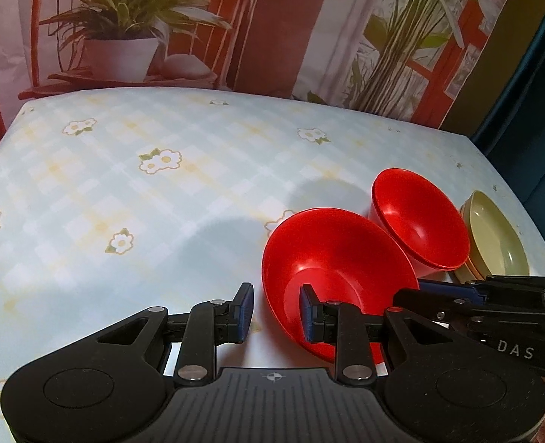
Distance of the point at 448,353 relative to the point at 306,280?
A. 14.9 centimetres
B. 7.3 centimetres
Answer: A
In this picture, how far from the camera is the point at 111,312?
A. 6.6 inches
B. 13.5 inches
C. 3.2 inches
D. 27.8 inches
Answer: A
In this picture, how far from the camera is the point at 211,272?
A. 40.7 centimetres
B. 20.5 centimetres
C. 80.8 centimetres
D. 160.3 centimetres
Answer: B
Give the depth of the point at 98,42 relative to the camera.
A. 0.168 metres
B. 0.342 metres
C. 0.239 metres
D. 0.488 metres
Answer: B
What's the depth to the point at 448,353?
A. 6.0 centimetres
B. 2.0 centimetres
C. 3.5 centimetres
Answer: A
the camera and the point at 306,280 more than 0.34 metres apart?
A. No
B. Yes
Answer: A
